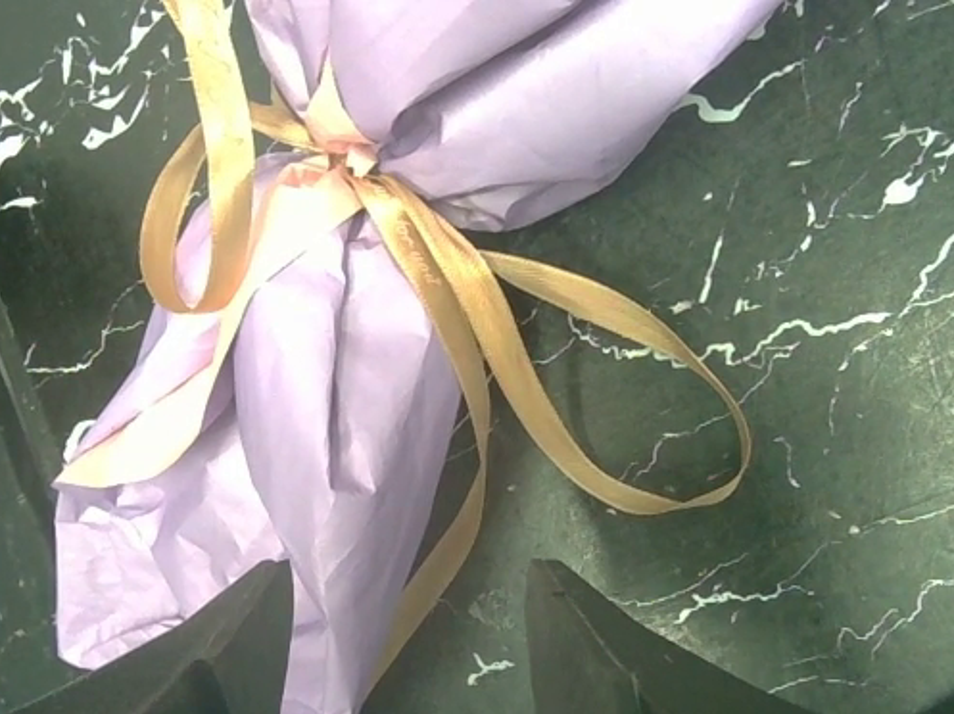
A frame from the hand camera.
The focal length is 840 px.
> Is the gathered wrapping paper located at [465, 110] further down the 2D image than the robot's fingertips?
no
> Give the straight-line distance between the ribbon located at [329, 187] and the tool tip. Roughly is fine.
4 in
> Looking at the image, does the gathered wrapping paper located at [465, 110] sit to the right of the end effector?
yes
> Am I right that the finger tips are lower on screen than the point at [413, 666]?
no
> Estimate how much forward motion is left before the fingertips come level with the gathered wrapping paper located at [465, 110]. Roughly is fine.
4 in
